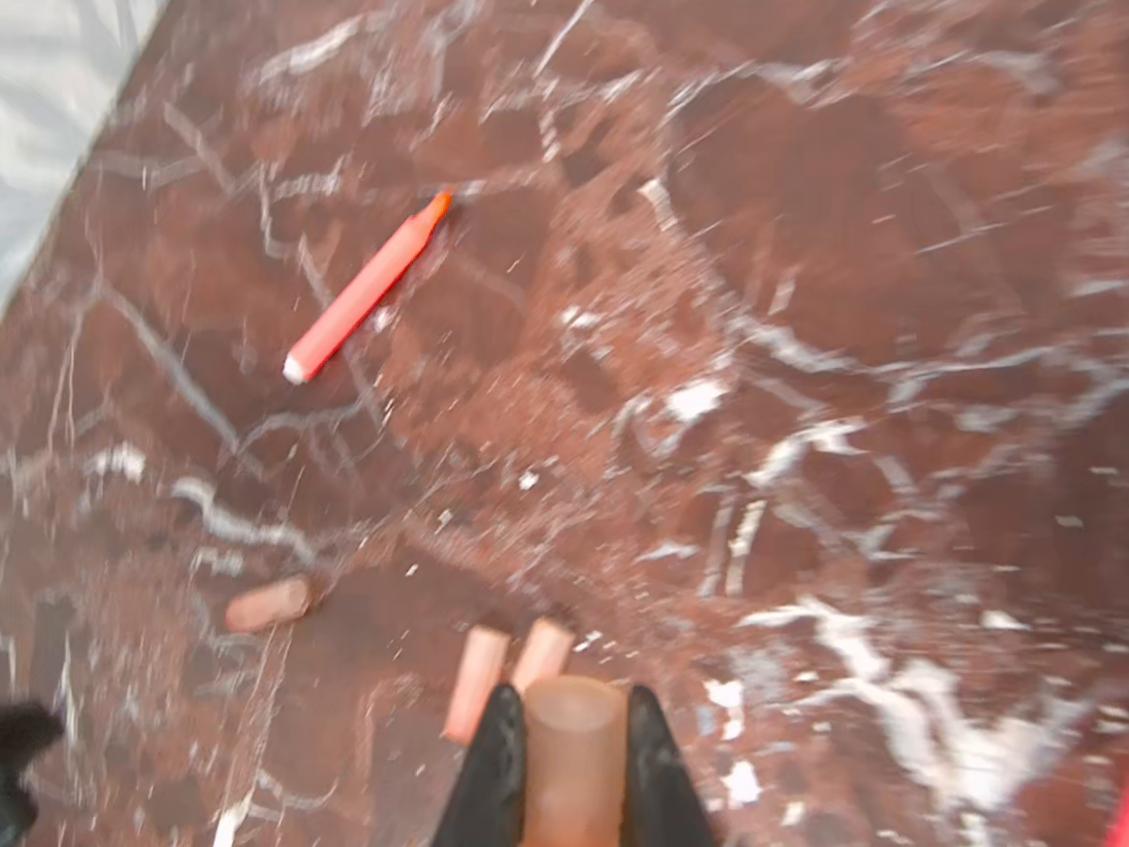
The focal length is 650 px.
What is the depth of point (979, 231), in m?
0.245
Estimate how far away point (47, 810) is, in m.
0.323
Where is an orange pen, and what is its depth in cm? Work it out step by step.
Location: (351, 306)
Opposite edges: (288, 379), (449, 192)
Apparent size = √((449 - 288)² + (379 - 192)²) = 247 px
Actual size ≈ 12.5 cm
Distance from the camera = focal length · actual size / apparent size = 650 · 12.5 / 247 = 32.9 cm
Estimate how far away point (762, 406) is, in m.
0.254
